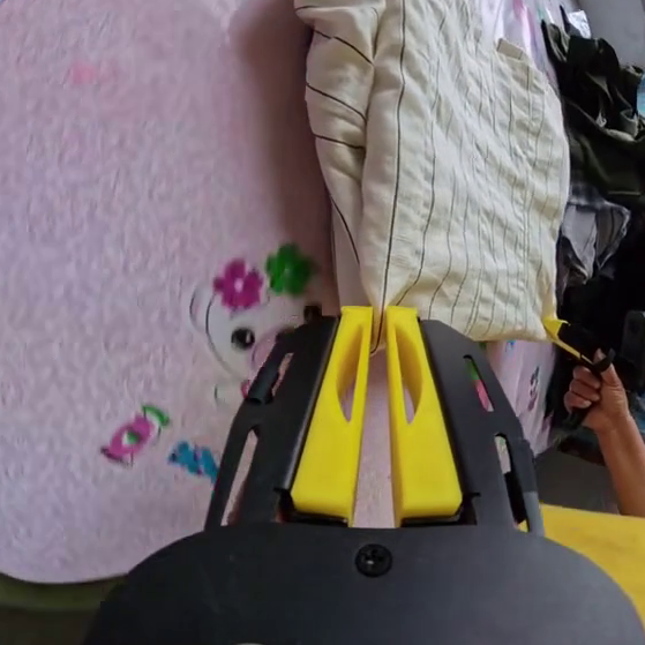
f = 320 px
Tell me how much more distant the spot at pixel column 219, row 267 is than the spot at pixel column 523, row 538.
A: 0.235 metres
B: 0.463 metres
C: 0.120 metres
D: 0.061 metres
=> C: 0.120 metres
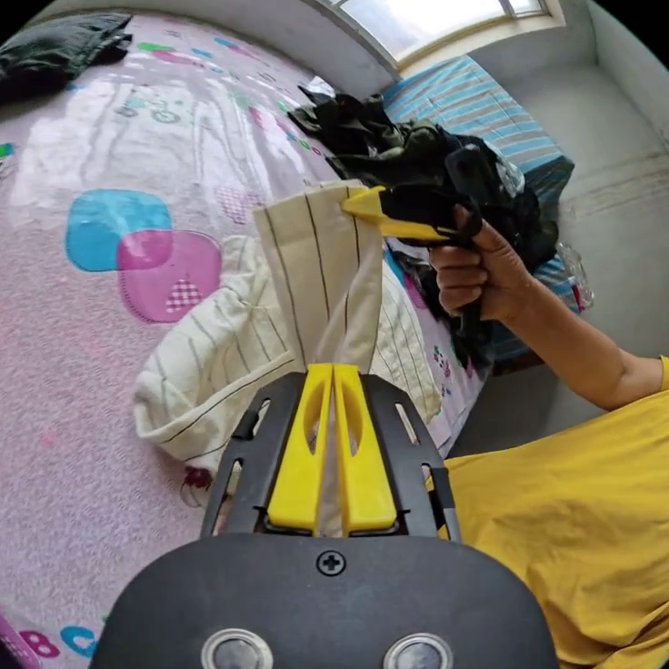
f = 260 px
Tell me how much more distant the spot at pixel column 549, row 425 is than the spot at pixel column 204, row 183.
A: 0.551 metres
B: 0.289 metres
C: 1.052 metres
=> C: 1.052 metres
